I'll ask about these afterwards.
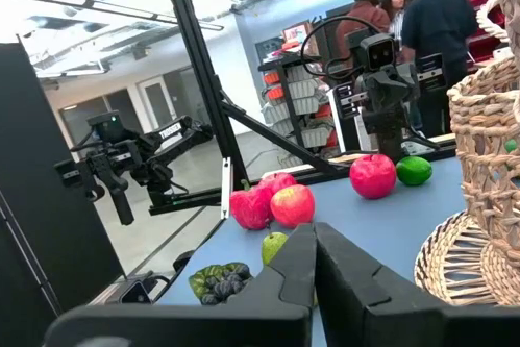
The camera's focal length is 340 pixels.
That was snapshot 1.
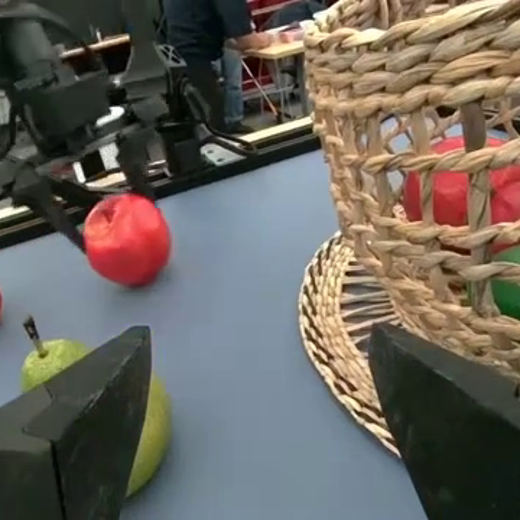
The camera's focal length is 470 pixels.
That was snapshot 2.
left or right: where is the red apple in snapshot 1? Right
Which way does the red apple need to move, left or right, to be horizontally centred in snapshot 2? Right
